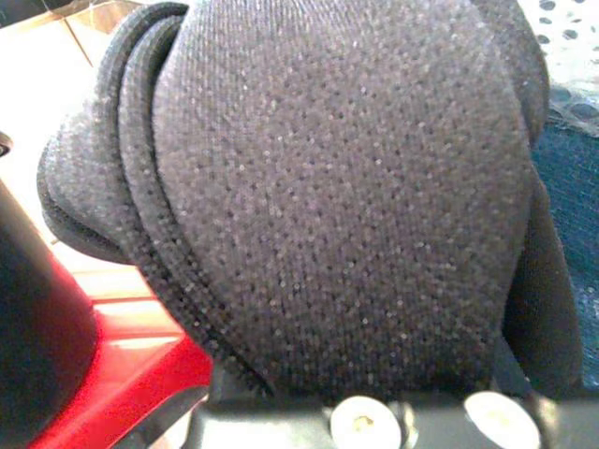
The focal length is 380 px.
Question: Tell me how far into the scene the dark grey knitted cloth at (346, 188) sits, measured from the camera. In centimetres, please. Number only.
Answer: 5.3

Question: camera to pixel (528, 77) distance pls
In centimetres, please. Number only.
Answer: 6.3

Question: Depth estimate for pixel (409, 57), please. In centimetres, please. Number only.
Answer: 5.5

Question: Estimate depth: pixel (523, 400). In centimetres, please. Number only.
Answer: 5.6

Question: What's the straight distance from the dark grey knitted cloth at (346, 188) over to pixel (409, 57) (centimetres)? Number only.
Answer: 2.1

